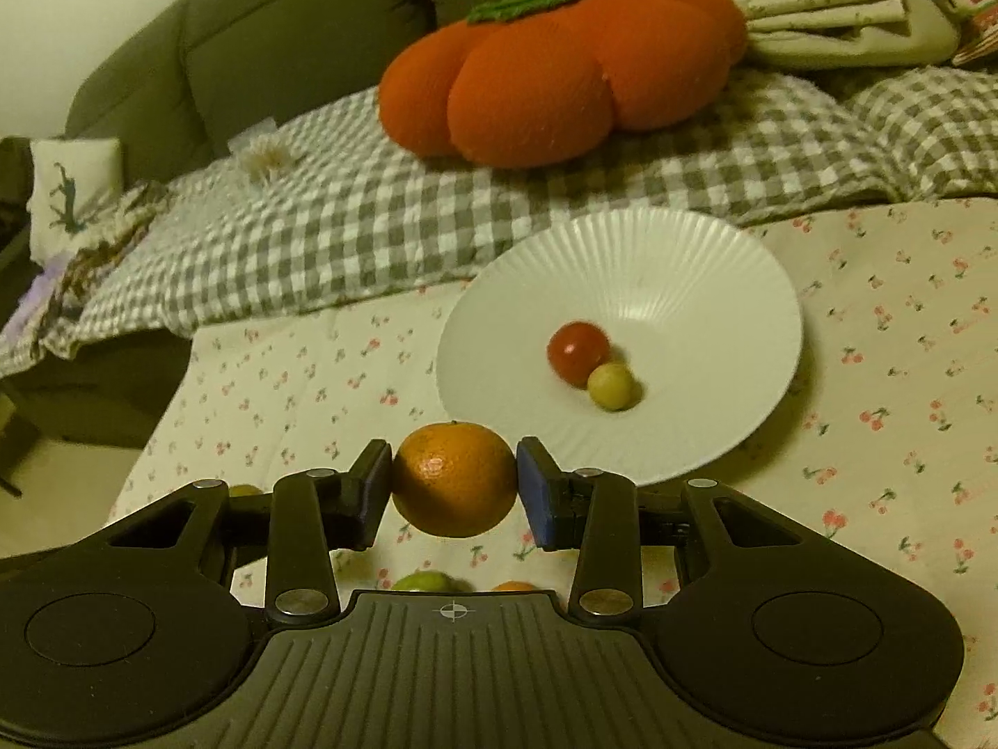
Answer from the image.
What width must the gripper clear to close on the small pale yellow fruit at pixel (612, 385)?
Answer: 0.027 m
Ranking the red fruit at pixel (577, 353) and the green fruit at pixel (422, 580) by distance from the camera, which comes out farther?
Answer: The red fruit
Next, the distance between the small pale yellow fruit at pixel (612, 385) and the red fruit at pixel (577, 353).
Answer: 0.029 m
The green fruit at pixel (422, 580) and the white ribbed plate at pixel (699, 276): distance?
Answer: 0.236 m
